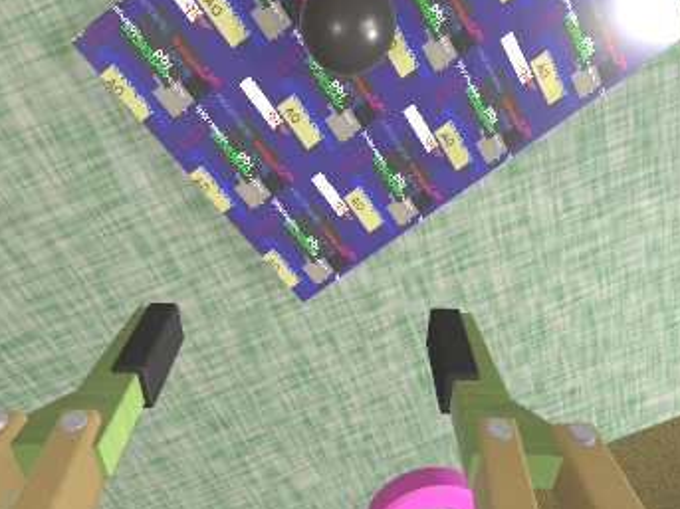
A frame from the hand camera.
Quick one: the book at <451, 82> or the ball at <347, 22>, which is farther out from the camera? book
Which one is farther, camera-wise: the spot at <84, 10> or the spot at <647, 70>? spot at <647, 70>
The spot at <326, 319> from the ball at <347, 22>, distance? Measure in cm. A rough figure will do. 18
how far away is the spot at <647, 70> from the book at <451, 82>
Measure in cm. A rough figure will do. 12
